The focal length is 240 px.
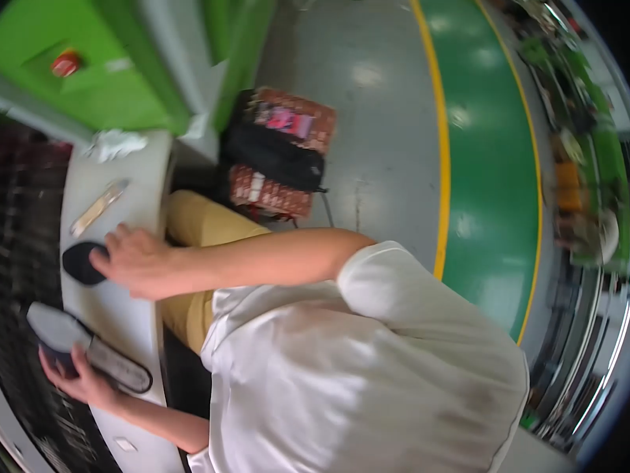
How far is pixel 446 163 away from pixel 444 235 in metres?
0.45

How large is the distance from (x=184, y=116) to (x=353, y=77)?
1.17 m

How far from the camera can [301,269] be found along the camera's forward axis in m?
0.31

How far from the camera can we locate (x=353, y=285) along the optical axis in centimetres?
27.7

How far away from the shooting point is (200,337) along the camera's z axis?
0.46 m

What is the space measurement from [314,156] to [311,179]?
62 mm

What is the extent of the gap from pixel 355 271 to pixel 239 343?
214 millimetres

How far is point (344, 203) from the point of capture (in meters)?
1.21

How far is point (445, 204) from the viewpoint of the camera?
132.8cm

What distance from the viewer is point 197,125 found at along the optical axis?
36.4 cm

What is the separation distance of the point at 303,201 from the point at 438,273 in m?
1.06

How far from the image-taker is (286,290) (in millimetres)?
425

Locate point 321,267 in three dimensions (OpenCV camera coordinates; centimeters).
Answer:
(0.9, 4.1, 31.7)

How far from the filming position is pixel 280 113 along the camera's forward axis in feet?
1.85

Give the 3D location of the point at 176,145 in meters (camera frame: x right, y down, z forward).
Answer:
(-0.250, -0.169, 0.367)

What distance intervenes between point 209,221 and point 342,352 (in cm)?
43.1

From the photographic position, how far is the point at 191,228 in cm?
50.3

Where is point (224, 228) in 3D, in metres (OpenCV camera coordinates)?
(-0.204, -0.018, 0.522)
